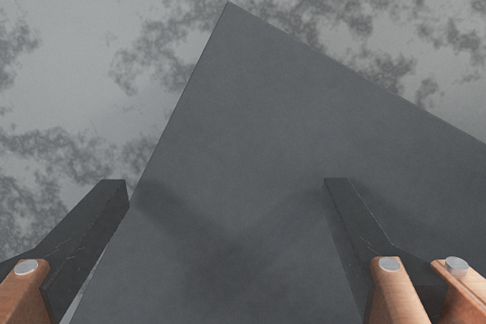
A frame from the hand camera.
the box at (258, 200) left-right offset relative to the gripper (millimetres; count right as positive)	13
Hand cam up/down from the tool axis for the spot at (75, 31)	up
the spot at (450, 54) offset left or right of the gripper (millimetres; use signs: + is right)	108
